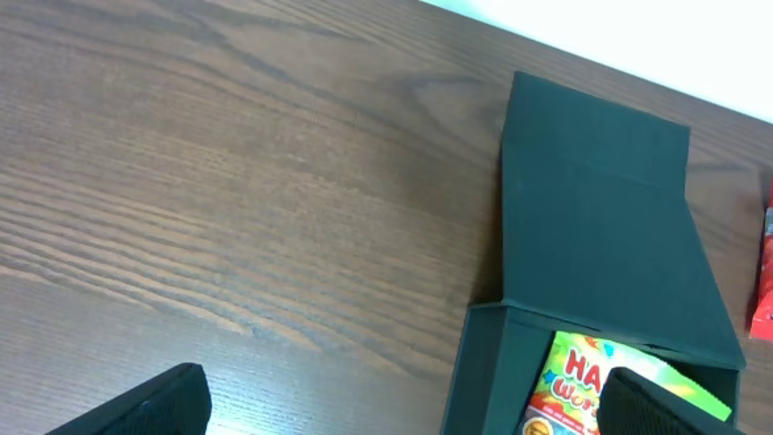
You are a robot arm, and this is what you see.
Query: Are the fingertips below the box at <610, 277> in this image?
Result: Yes.
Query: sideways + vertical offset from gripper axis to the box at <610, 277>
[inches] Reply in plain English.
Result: Aligning the claw with the box at <610, 277> in the gripper's own frame takes 6.7in right and 4.3in down.
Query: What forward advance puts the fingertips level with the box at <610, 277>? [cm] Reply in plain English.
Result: The gripper's remaining advance to be level with the box at <610, 277> is 22.8cm.
